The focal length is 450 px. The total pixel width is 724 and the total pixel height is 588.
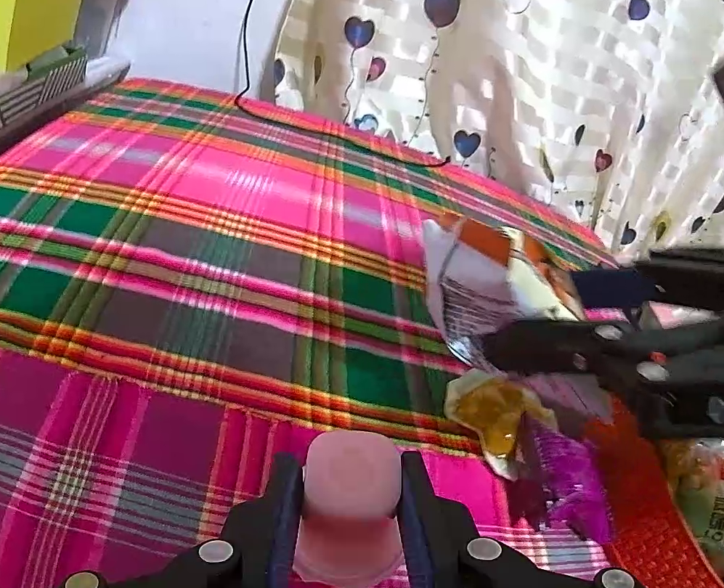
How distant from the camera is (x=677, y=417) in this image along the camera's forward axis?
0.296 feet

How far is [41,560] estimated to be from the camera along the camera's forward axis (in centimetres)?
10.4

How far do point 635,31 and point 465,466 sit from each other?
75.1 centimetres

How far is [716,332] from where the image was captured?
0.337 ft

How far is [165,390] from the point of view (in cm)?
18.1

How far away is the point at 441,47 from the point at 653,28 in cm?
39.1

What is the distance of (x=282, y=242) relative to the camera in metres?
0.303

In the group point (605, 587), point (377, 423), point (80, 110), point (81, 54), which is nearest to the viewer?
point (605, 587)

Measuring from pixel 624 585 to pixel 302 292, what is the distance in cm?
23.5

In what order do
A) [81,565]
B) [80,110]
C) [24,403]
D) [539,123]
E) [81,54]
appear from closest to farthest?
1. [81,565]
2. [24,403]
3. [80,110]
4. [81,54]
5. [539,123]

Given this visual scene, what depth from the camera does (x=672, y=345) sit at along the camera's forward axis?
4.20 inches

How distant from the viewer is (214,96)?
0.519 m

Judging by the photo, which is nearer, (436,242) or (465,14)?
(436,242)

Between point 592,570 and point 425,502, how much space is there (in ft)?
0.582

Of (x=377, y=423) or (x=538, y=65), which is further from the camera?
(x=538, y=65)

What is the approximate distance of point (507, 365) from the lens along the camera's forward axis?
15.4 centimetres

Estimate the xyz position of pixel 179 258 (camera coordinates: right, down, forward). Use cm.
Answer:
(-10.9, -2.3, 25.3)

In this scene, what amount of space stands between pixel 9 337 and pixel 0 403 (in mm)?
39

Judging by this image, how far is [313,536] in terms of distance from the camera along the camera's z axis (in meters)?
0.105

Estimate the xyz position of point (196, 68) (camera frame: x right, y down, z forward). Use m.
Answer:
(-0.265, -0.382, 0.637)

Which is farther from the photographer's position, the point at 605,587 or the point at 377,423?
the point at 377,423

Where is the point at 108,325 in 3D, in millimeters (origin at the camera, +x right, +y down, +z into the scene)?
(-125, 12, 195)

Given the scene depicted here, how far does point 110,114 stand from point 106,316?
1.004ft
